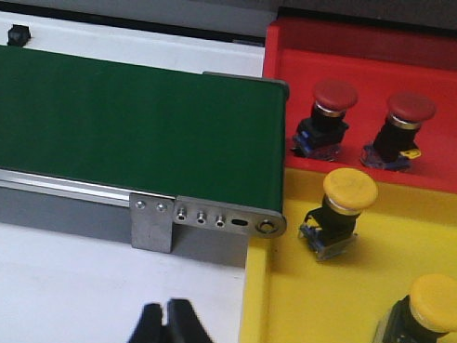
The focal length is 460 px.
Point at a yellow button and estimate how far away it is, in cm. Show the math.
Pixel: (437, 295)
Endpoints: (437, 273), (437, 331)
Size in the image = 331 − 273 = 58 px
Physical size ≈ 3.6 cm
Depth = focal length × physical size ÷ size in the image = 460 × 3.6 ÷ 58 = 28.6 cm
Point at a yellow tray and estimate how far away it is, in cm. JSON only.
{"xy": [312, 313], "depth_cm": 34.7}
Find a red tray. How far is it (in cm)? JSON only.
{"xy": [385, 60], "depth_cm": 55.2}
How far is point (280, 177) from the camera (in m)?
0.341
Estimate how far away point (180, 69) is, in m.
0.550
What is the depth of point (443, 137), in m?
0.476
